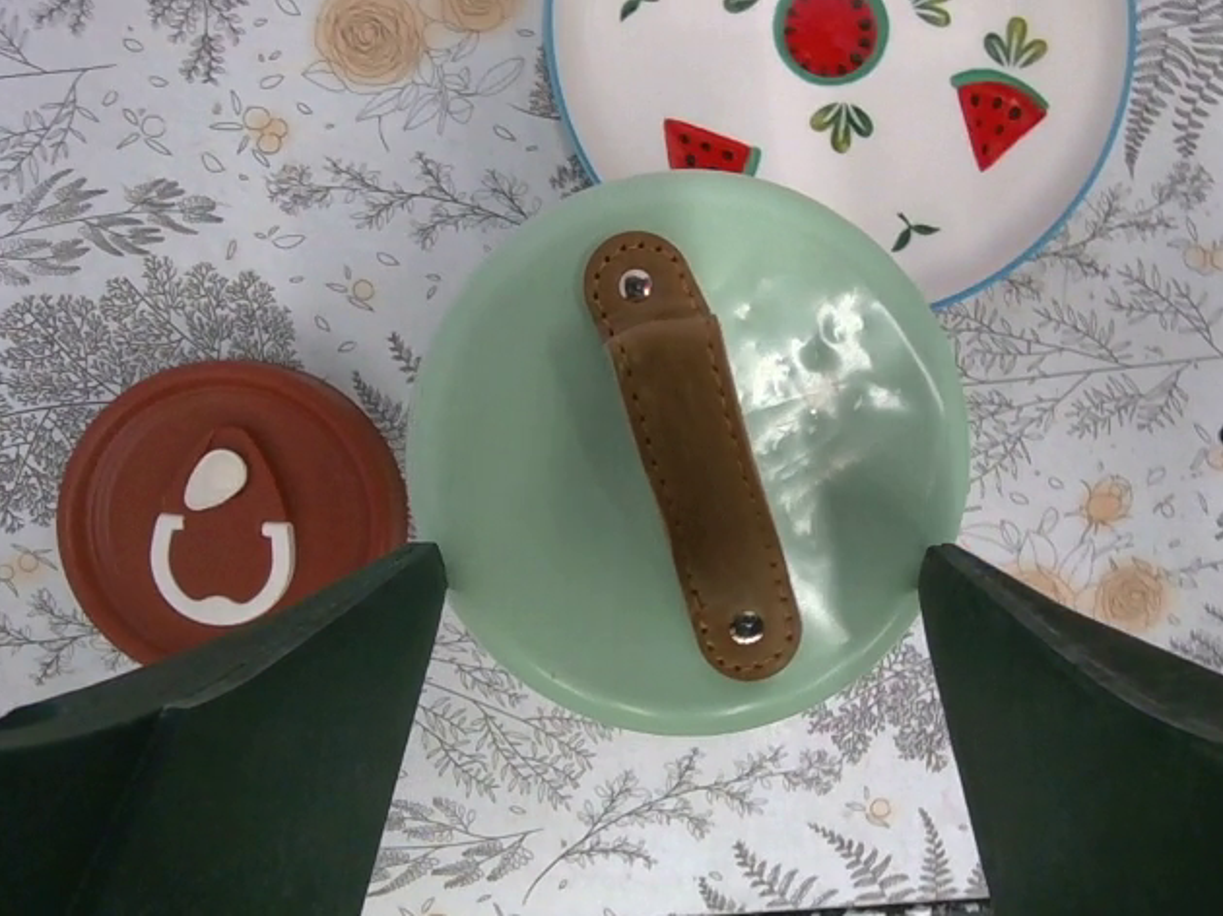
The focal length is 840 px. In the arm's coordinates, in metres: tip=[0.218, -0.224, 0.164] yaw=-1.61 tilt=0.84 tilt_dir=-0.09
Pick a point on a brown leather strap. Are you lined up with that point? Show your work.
Brown leather strap: pixel (694, 451)
Going straight down, the gripper lands at: (682, 564)
Error right in the picture ~ 0.001 m
Error up in the picture ~ 0.020 m
Picture right, in the arm's axes = (cos(yaw), sin(yaw)) = (cos(-1.61), sin(-1.61)) = (-0.039, -0.999)
Picture up, in the arm's axes = (-sin(yaw), cos(yaw)) = (0.999, -0.039)
Move = error right * picture right + error up * picture up = 0.001 * (-0.039, -0.999) + 0.020 * (0.999, -0.039) = (0.020, -0.002) m
Goal = tip + move = (0.218, -0.224) + (0.020, -0.002) = (0.238, -0.226) m
Distance to move = sqrt(0.020**2 + (-0.002)**2) = 0.02010 m
Lined up (within 0.02 m)? 0.02010 >= 0.02, so no
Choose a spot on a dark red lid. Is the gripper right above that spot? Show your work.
Dark red lid: pixel (228, 511)
Going straight down, the gripper lands at: (682, 564)
Error right in the picture ~ -0.150 m
Error up in the picture ~ -0.005 m (measured parallel to the ground, though from here the point appears above the landing spot)
Picture right, in the arm's axes = (cos(yaw), sin(yaw)) = (cos(-1.61), sin(-1.61)) = (-0.039, -0.999)
Picture up, in the arm's axes = (-sin(yaw), cos(yaw)) = (0.999, -0.039)
Move = error right * picture right + error up * picture up = -0.150 * (-0.039, -0.999) + (-0.005) * (0.999, -0.039) = (0.001, 0.150) m
Goal = tip + move = (0.218, -0.224) + (0.001, 0.150) = (0.219, -0.074) m
Distance to move = sqrt(0.001**2 + 0.150**2) = 0.150 m
Lined up (within 0.02 m)? 0.150 >= 0.02, so no
